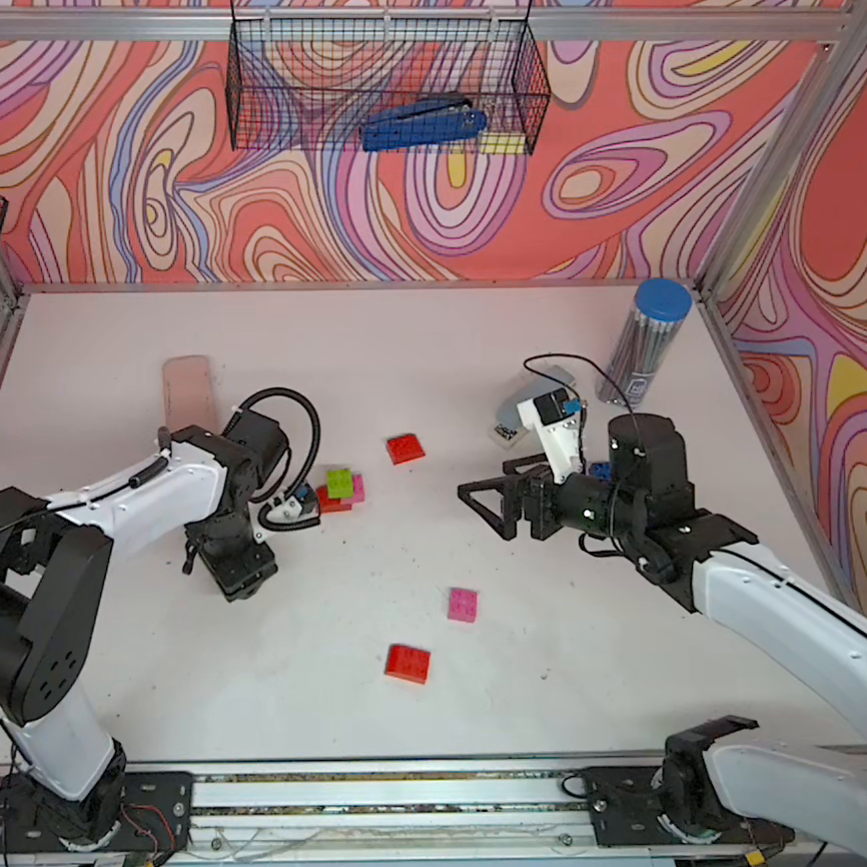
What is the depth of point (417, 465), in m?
1.02
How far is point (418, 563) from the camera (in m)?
0.92
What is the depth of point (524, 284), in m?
1.26
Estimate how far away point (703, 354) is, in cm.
115.0
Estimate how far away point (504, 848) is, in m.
0.74
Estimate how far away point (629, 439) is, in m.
0.67
